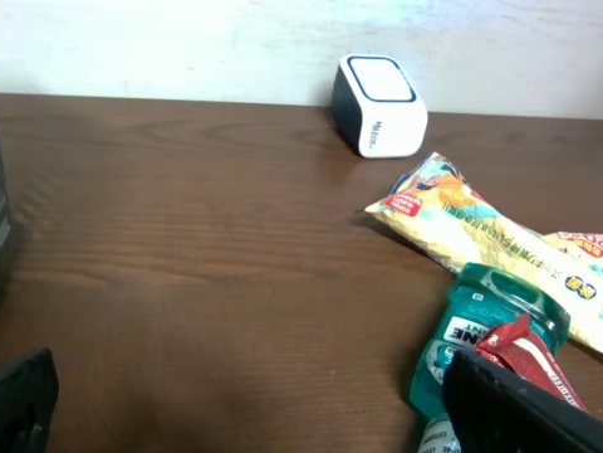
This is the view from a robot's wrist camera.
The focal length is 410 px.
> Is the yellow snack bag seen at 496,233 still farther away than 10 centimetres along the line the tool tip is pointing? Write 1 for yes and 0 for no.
1
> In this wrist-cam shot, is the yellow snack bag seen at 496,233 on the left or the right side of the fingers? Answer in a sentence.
The yellow snack bag seen at 496,233 lies to the gripper's right.
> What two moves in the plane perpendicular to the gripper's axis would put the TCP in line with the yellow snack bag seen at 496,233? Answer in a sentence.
To center the yellow snack bag seen at 496,233 on the tool axis, the gripper moves 19.7 centimetres right and 7.3 centimetres down.
